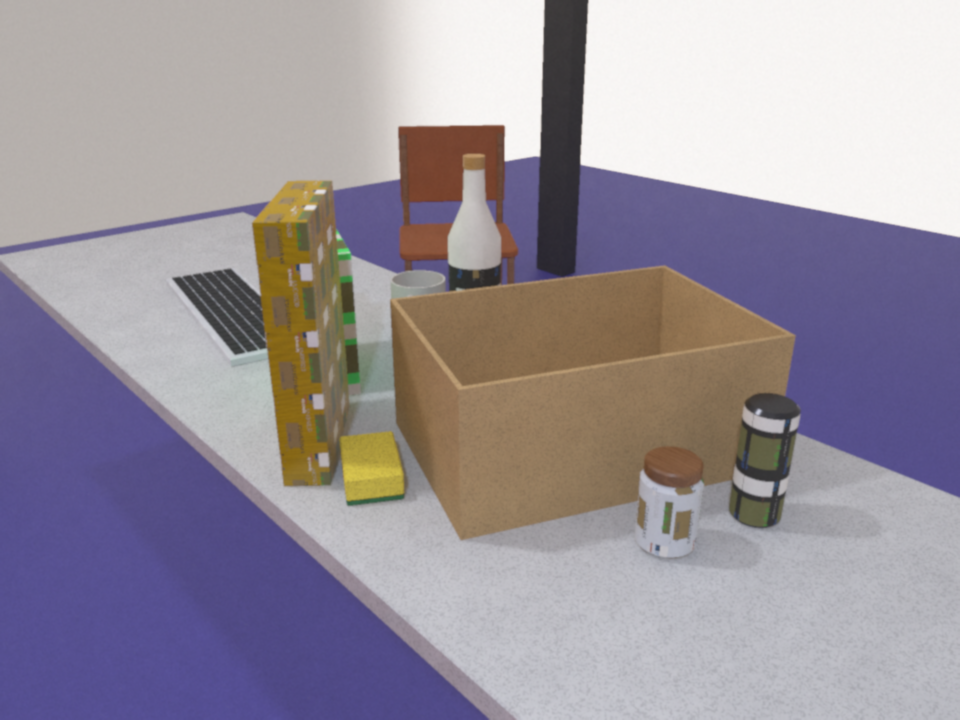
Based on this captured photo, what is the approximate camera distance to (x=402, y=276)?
4.363 feet

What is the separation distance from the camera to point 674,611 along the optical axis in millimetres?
718

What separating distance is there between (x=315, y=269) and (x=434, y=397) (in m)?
0.179

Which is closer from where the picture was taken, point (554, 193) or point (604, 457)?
point (604, 457)

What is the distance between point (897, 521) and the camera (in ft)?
2.757

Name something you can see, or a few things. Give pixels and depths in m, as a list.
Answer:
- sponge (371, 468): 0.873 m
- keyboard (225, 312): 1.359 m

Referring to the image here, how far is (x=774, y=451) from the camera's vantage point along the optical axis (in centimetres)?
78.7

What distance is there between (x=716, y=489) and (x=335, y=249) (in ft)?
1.717

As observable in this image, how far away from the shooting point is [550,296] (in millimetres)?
1033

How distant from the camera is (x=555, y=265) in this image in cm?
411.8

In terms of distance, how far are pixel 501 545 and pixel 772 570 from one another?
0.261 m

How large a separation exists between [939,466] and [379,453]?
7.159ft

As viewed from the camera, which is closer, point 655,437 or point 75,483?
point 655,437

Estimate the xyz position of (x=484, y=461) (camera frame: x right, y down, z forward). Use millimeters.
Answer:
(4, 99, 784)

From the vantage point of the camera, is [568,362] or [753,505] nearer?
[753,505]

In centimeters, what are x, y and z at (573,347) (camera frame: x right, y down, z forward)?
(12.5, -1.7, 107.6)

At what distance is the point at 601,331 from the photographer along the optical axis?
1.081 metres

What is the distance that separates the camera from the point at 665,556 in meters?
0.778
